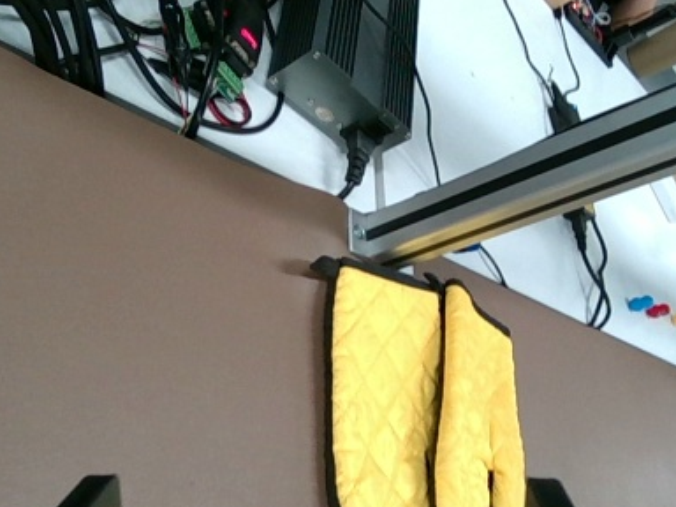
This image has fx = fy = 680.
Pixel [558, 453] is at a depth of 705 mm.
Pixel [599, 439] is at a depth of 792 mm.
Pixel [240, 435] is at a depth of 409 mm.
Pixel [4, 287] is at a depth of 332 mm.
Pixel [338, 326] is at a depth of 477 mm.
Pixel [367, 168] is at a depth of 609 mm.
